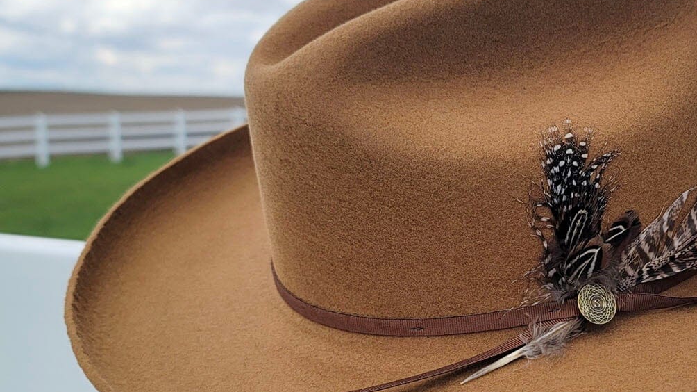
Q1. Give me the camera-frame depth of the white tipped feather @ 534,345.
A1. It's roughly 51.1 centimetres from the lens.

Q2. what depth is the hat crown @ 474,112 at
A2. That's 54.1 centimetres.

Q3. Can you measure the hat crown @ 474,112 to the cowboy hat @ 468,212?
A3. I get 4.3 centimetres.

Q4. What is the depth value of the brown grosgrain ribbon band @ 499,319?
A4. 53.0 centimetres or so.

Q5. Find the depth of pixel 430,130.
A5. Pixel 430,130 sits about 53.2 centimetres away.

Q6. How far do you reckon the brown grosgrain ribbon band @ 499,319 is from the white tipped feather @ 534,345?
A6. The distance is about 2.5 centimetres.

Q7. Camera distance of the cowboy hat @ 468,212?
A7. About 52.3 centimetres.

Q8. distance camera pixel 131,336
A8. That's 60.1 centimetres.

